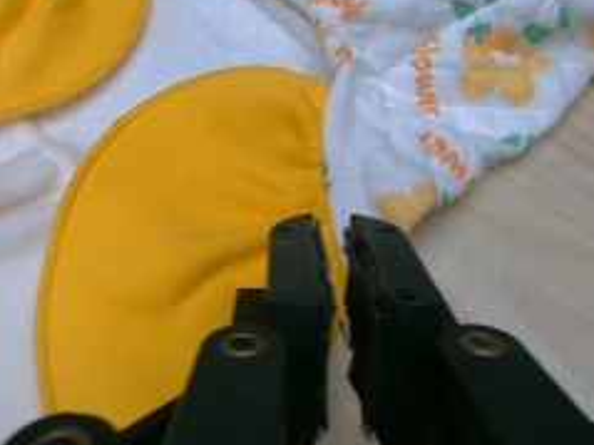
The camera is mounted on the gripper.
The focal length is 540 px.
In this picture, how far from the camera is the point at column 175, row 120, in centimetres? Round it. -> 16 cm
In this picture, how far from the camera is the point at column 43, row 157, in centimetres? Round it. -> 15 cm
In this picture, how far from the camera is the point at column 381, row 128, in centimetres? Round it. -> 15 cm
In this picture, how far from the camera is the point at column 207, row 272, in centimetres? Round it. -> 13 cm
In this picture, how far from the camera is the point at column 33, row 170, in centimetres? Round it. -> 15 cm
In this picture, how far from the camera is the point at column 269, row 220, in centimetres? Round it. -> 14 cm
